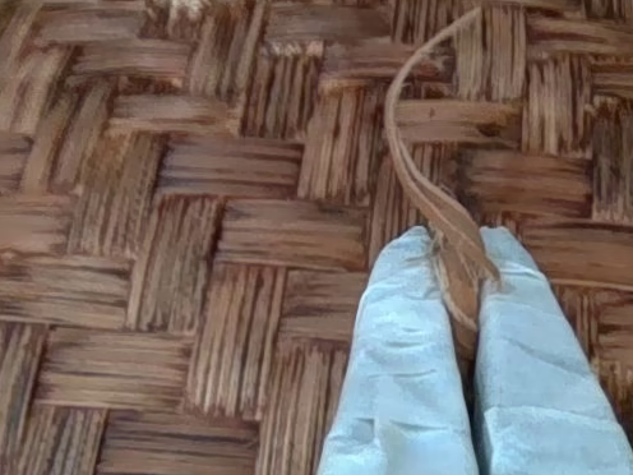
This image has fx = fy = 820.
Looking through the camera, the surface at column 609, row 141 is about 171 mm away.
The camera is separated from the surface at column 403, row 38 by 188 mm.
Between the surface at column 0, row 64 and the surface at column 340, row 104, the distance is 75 mm.
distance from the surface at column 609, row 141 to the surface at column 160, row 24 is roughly 102 mm
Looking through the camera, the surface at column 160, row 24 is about 192 mm away.
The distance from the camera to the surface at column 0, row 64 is 188 mm.
